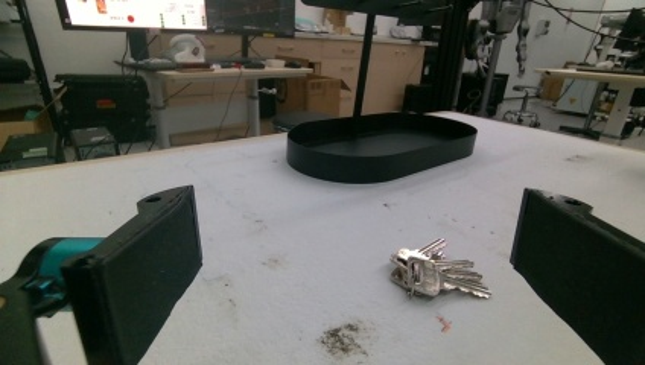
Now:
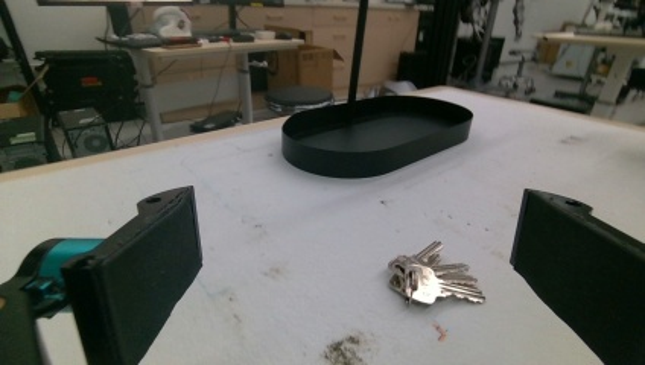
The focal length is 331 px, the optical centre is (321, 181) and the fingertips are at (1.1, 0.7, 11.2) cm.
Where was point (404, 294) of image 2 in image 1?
[407, 286]
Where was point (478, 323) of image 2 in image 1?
[483, 317]
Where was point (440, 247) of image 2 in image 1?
[444, 244]
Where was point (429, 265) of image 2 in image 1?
[433, 259]
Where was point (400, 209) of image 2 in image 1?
[404, 211]
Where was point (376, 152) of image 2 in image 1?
[380, 159]
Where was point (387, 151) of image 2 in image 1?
[391, 158]
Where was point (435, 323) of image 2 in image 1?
[439, 315]
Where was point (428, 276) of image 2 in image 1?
[430, 268]
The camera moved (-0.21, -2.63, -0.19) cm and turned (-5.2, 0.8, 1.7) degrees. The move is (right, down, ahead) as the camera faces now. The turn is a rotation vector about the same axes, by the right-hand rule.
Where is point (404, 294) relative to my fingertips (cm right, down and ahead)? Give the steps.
In image 1: (407, 286)
Lens distortion: small
With the camera's turn undone = (407, 286) rotated by (5.2, -0.8, -1.7) degrees = (403, 251)
Disparity in y = 251 - 294 = -43 px
Pixels from centre = 251 - 181 = 70 px
Depth = (focal length * move down - pixels from centre * move ahead) / disparity = (331 * (-2.63) - 70 * (-0.19)) / (-43) = (-870.53 - (-13.3)) / (-43) = -857.23 / (-43) = 19.9 cm
Right of the camera = (x - centre x) * depth / focal length = (404 - 321) * 19.9 / 331 = 5.0 cm
Down from the camera = (y - centre y) * depth / focal length = (294 - 181) * 19.9 / 331 = 6.8 cm
From the fingertips = (right, down, depth) - fingertips = (5.0, 6.8, 19.9) - (1.1, 0.7, 11.2) = (3.9, 6.1, 8.7) cm
Between the fingers? no
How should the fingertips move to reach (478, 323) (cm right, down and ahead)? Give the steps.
In image 1: (483, 317)
Lens distortion: small
With the camera's turn undone = (483, 317) rotated by (5.2, -0.8, -1.7) degrees = (476, 278)
Disparity in y = 278 - 323 = -45 px
Pixels from centre = 278 - 181 = 97 px
Depth = (focal length * move down - pixels from centre * move ahead) / disparity = (331 * (-2.63) - 97 * (-0.19)) / (-45) = (-870.53 - (-18.43)) / (-45) = -852.1 / (-45) = 18.9 cm
Right of the camera = (x - centre x) * depth / focal length = (478 - 321) * 18.9 / 331 = 9.0 cm
Down from the camera = (y - centre y) * depth / focal length = (323 - 181) * 18.9 / 331 = 8.1 cm
From the fingertips = (right, down, depth) - fingertips = (9.0, 8.1, 18.9) - (1.1, 0.7, 11.2) = (7.9, 7.4, 7.7) cm
Between the fingers? no
